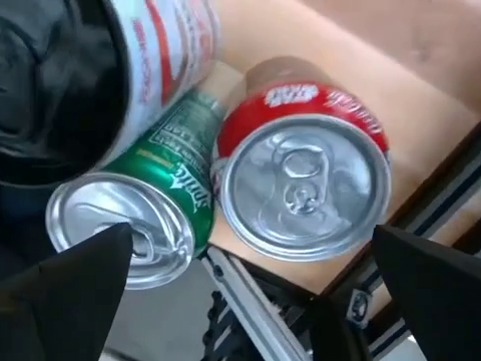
the cola can near <300, 173> camera range: 109 mm
the cola can near <300, 173> aperture needed: 63 mm
